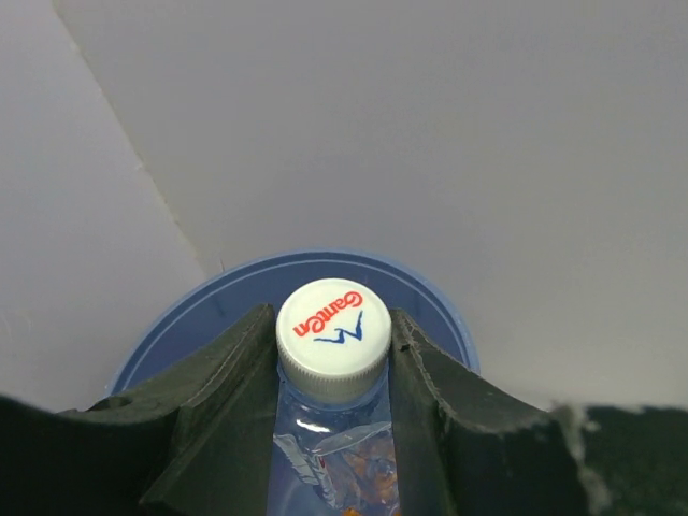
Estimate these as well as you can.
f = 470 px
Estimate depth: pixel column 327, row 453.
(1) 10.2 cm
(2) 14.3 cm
2
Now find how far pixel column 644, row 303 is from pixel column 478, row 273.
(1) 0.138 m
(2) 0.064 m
1
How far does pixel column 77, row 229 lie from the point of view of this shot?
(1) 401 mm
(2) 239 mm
1
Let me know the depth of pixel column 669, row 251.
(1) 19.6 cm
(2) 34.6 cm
2
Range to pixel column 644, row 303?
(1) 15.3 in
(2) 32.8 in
1
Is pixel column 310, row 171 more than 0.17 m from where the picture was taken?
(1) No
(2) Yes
2
